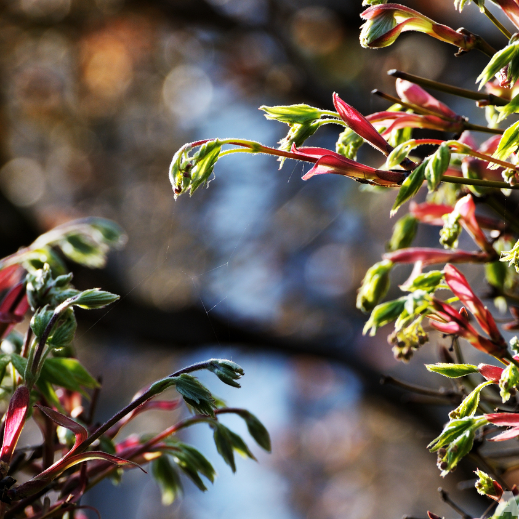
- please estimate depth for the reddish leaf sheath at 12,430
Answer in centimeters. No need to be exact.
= 27
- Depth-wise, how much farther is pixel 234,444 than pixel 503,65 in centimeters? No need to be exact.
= 9
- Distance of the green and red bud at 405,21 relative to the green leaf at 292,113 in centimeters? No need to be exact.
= 5
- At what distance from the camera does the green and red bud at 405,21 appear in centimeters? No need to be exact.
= 27
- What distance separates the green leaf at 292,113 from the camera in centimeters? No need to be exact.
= 27
